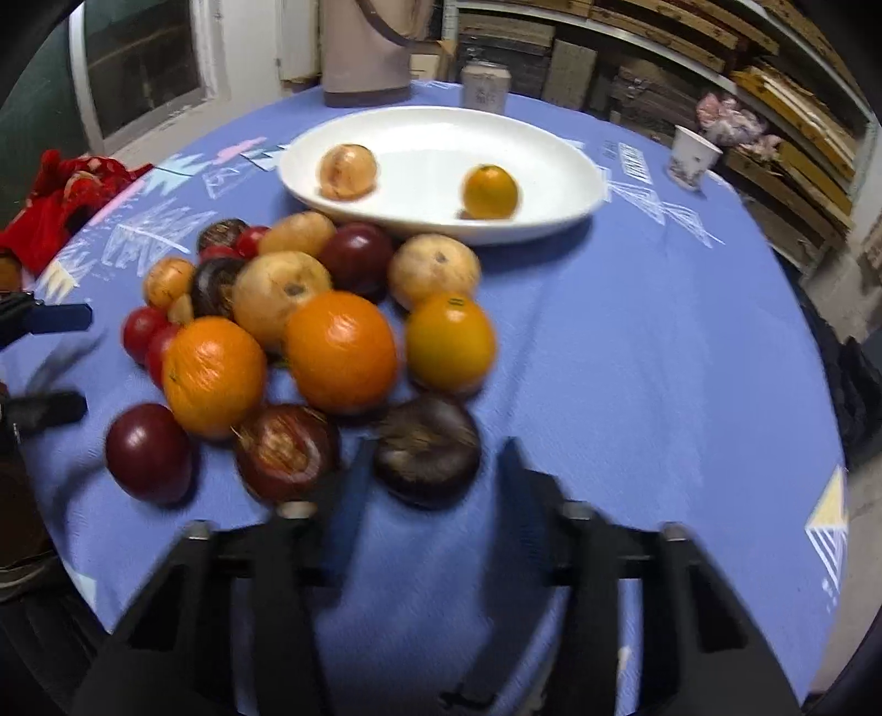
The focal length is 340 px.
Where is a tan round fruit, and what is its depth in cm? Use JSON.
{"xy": [430, 264], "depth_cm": 14.9}
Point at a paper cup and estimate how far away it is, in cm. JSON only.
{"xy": [690, 170], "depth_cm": 31.5}
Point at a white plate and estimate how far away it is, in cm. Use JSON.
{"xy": [424, 150], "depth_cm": 28.2}
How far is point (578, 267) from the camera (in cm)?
19.9
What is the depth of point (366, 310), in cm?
11.5
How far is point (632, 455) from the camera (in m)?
0.128
